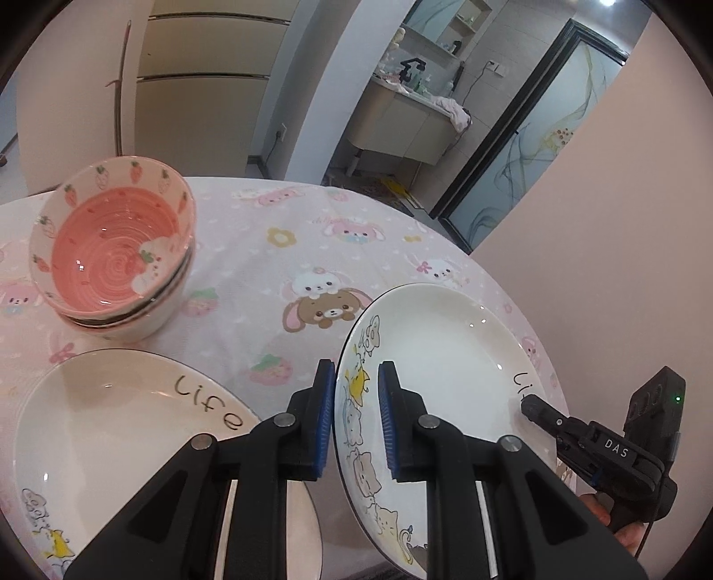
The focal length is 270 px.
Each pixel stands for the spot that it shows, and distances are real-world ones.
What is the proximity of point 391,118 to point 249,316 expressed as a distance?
1440mm

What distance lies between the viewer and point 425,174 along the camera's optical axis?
2.020 m

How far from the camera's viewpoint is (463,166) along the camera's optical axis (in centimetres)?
172.8

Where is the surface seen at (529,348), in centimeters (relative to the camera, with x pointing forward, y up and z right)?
(36.2, -8.0, 27.3)

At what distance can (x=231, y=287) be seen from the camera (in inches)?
8.88

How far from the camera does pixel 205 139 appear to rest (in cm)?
84.7

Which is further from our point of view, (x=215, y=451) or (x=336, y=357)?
(x=336, y=357)

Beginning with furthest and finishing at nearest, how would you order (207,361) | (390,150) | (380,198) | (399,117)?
1. (380,198)
2. (390,150)
3. (399,117)
4. (207,361)

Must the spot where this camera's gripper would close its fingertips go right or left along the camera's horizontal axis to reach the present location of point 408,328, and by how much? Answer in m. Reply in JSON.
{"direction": "right", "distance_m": 0.036}

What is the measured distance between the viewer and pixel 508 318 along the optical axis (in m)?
0.383

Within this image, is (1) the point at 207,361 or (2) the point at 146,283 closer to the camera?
(2) the point at 146,283

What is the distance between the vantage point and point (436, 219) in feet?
7.007

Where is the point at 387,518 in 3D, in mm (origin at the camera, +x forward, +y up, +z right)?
(102, -108, 16)

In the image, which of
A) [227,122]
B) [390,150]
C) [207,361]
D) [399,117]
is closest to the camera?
[207,361]

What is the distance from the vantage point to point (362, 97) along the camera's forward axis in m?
1.152

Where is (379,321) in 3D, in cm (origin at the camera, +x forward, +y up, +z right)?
(15.6, -1.3, 1.4)

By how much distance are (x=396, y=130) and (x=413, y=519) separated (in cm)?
164.1

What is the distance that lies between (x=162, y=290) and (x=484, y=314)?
0.761 ft

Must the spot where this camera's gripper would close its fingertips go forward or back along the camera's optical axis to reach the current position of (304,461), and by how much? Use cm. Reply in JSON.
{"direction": "back", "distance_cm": 6.4}

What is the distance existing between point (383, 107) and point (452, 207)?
108.0 cm

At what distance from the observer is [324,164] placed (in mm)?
1375

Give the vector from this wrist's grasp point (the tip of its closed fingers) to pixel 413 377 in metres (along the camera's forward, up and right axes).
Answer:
(0.042, -0.017, 0.039)

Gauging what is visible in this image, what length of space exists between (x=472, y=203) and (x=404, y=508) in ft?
6.849

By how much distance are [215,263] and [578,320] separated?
60.3 cm

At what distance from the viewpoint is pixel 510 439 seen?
6.6 cm

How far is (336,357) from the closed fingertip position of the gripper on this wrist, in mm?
104

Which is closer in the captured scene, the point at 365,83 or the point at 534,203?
the point at 534,203
